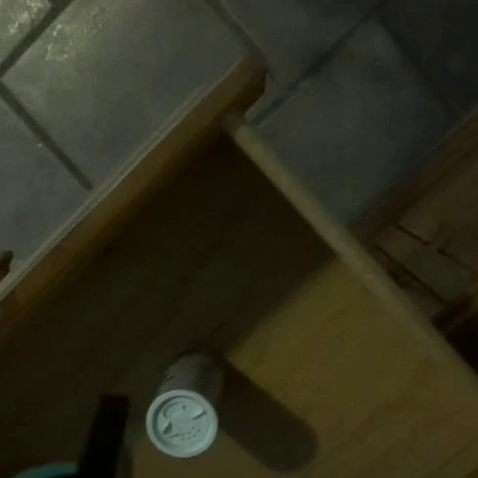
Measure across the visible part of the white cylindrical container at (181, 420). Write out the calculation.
Actual span ≈ 3.4 cm
Opposite edges: (152, 401), (215, 407)
Span in pixels = √((215 − 152)² + (407 − 401)²) = 63 px
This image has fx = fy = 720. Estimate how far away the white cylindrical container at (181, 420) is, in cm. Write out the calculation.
Depth = focal length × actual span / span in pixels = 720 × 3.4 / 63 = 38.9 cm
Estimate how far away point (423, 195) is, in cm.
89.9
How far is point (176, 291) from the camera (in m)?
0.478
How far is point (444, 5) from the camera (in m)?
0.982
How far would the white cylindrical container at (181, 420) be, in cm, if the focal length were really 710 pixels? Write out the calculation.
Depth = focal length × actual span / span in pixels = 710 × 3.4 / 63 = 38.3 cm
